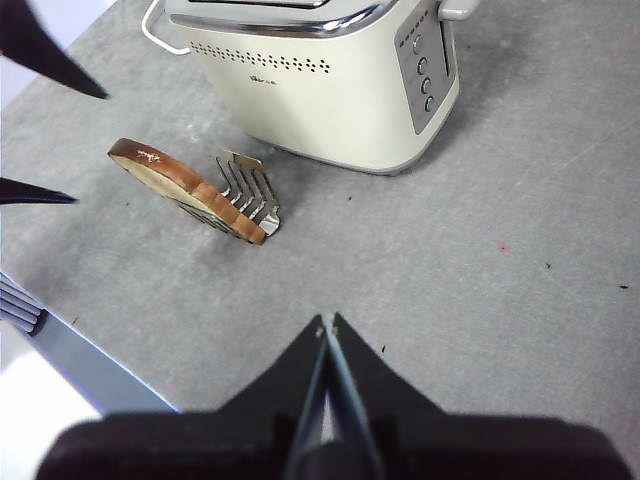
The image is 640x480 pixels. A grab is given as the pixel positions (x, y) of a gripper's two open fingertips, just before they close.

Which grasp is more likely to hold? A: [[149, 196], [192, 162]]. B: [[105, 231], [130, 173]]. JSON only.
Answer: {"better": "A", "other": "finger_hits_object"}

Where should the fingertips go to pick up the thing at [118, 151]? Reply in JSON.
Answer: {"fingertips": [[151, 196], [176, 157]]}

